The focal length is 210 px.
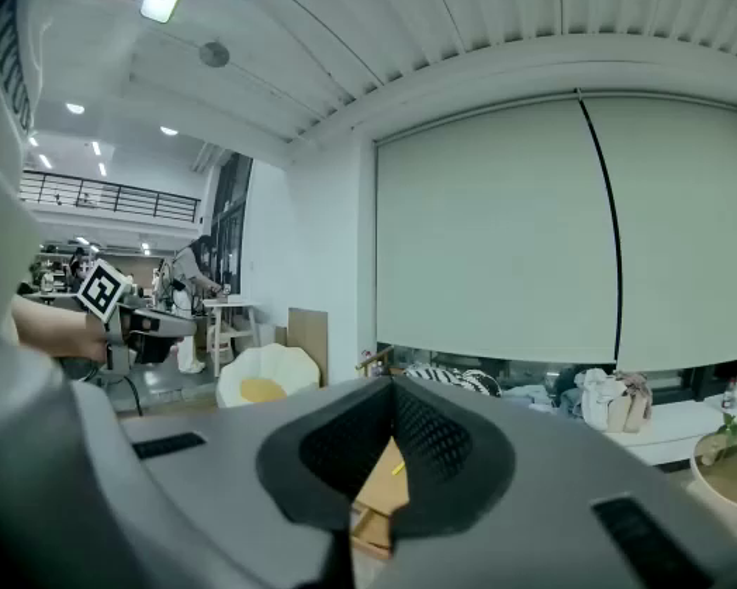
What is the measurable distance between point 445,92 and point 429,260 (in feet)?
4.269

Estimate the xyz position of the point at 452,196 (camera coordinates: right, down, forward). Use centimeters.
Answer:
(59.6, -71.1, 135.7)

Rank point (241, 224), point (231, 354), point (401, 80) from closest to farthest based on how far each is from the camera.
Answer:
point (401, 80)
point (231, 354)
point (241, 224)

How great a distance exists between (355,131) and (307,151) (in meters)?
0.675

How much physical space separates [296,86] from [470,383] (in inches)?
100.64

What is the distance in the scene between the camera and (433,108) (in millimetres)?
1270

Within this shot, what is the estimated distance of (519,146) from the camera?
3.343 feet

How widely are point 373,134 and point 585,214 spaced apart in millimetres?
1829

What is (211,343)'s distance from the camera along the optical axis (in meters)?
2.361

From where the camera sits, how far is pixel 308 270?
6.734 feet

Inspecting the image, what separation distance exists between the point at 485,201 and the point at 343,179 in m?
1.212

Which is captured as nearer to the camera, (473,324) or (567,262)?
(567,262)

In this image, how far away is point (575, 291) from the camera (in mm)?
916

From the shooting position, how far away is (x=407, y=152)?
155.7cm

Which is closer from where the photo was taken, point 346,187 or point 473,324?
point 473,324

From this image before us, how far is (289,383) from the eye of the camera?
1847 mm

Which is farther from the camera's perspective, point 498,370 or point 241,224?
point 241,224

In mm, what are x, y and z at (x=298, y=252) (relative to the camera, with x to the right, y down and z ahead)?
(-727, -427, 2155)

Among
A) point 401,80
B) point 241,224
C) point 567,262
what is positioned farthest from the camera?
point 241,224

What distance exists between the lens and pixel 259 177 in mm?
2855

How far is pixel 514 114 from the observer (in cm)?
99.1

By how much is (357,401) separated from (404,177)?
183.7 cm

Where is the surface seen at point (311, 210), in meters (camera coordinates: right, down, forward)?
(-0.584, -0.831, 2.016)
